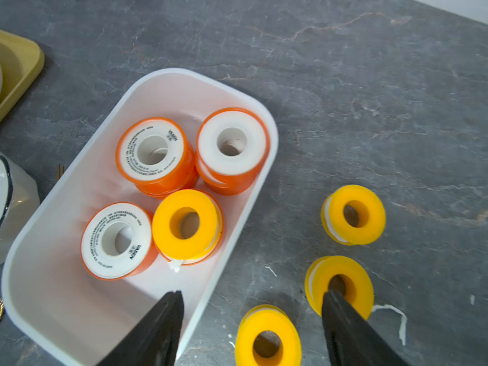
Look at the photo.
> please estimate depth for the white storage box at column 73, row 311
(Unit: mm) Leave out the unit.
185
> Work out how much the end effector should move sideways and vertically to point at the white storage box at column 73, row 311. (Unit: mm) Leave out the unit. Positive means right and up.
-160, -91
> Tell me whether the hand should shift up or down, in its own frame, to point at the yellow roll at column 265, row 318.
down
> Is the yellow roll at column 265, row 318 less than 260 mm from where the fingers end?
yes
